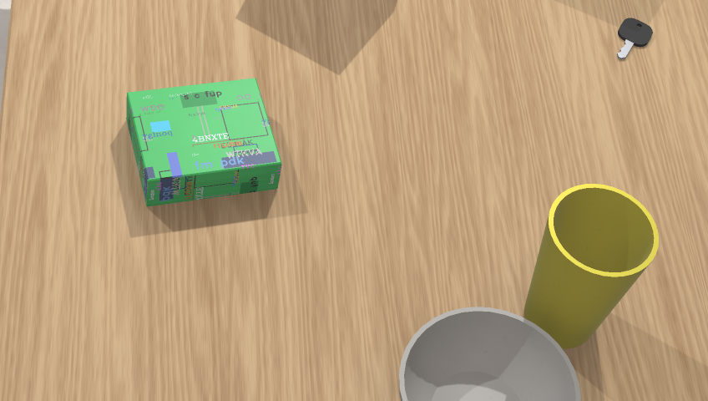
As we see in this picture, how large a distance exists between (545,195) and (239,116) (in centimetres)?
21.6

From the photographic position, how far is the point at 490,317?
0.843 m

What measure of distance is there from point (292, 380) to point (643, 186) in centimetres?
29.6

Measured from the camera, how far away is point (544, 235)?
0.820 metres

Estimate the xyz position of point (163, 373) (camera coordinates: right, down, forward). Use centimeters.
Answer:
(-11.4, 10.3, 82.6)

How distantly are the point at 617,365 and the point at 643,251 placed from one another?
0.089 meters

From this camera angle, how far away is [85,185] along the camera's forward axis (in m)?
0.898

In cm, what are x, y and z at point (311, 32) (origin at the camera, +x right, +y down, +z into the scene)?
(-3.1, -12.2, 100.6)

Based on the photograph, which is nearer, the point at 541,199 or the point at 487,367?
the point at 487,367

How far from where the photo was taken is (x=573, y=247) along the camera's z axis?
87.0cm

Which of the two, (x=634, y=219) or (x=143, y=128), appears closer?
(x=634, y=219)

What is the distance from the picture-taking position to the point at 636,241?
835 mm

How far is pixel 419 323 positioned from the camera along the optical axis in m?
0.872

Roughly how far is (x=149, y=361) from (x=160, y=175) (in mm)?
121

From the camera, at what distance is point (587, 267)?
2.603 feet

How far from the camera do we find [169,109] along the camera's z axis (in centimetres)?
90.8

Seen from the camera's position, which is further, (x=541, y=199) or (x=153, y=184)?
(x=541, y=199)
